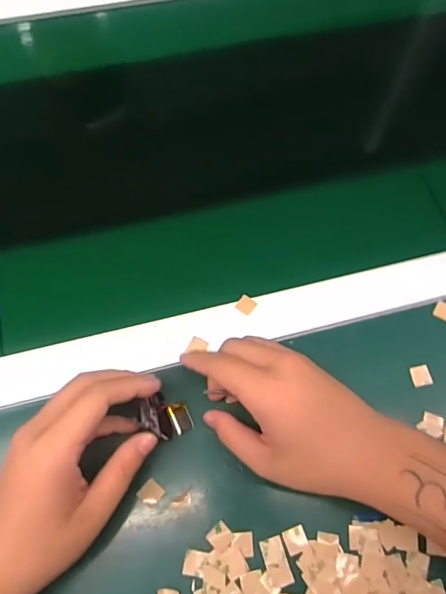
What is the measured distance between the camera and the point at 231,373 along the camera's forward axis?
294 millimetres

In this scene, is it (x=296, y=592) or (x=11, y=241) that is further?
(x=11, y=241)

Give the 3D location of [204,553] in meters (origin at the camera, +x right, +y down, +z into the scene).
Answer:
(-0.013, 0.178, 0.311)

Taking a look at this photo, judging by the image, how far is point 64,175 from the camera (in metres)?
0.680

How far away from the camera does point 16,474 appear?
25.7 cm

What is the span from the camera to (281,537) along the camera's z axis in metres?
0.316

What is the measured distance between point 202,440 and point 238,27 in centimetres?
47.7

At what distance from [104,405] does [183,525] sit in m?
0.113

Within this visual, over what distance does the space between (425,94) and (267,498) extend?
76.2 cm

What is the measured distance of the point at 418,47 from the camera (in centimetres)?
74.5

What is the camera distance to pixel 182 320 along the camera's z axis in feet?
1.230

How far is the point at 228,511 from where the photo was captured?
0.322 meters

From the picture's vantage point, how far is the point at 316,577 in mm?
305

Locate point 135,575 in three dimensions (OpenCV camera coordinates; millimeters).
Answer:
(-59, 189, 305)

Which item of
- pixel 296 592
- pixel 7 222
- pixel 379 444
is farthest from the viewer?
pixel 7 222

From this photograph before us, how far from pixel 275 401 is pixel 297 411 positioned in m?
0.014

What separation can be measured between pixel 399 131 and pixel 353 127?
0.092m

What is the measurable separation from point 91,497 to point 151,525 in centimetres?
6.6

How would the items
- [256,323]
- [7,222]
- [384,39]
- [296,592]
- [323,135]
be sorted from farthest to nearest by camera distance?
[323,135] > [384,39] > [7,222] > [256,323] > [296,592]

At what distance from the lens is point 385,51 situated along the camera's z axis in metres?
0.780

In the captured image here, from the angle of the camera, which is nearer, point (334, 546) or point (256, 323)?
point (334, 546)

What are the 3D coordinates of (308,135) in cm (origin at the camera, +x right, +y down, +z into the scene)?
(17.7, -33.2, 92.9)

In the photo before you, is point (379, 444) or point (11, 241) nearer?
point (379, 444)
